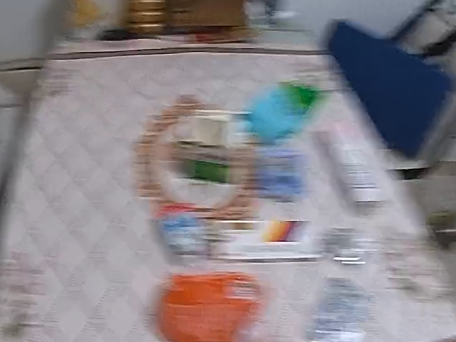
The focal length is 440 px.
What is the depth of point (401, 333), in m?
0.588
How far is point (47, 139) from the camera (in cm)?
71.8
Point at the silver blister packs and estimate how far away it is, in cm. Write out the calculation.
Location: (339, 313)
Endpoints: (314, 308), (366, 325)
Span in the image = sqrt((366 - 314)^2 + (325 - 308)^2) = 55 px
True span ≈ 7.5 cm
Distance = focal length * true span / span in the image = 440 * 7.5 / 55 = 60.0 cm
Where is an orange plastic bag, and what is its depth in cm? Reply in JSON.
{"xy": [207, 318], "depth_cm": 50.4}
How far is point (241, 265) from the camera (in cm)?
61.8
